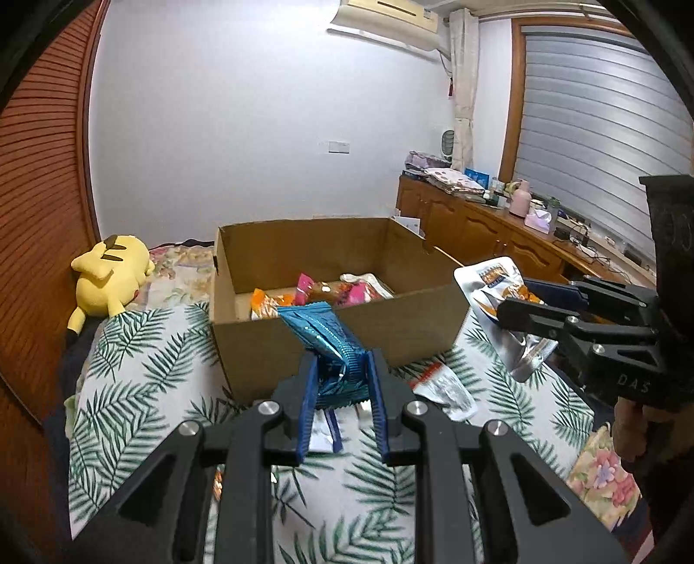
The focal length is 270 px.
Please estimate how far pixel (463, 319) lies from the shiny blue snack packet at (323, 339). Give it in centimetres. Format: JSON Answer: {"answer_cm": 26.5}
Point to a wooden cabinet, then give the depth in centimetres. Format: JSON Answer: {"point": [499, 234], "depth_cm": 128.4}
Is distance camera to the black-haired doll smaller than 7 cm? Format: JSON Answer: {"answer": null}
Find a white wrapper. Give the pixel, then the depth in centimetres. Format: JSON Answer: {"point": [447, 391], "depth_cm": 27.2}
